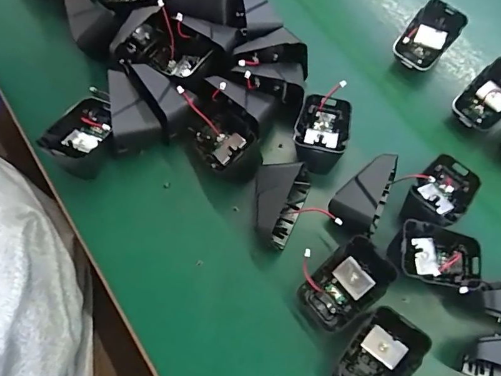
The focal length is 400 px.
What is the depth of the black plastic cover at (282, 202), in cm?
31.9
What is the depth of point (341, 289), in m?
0.277
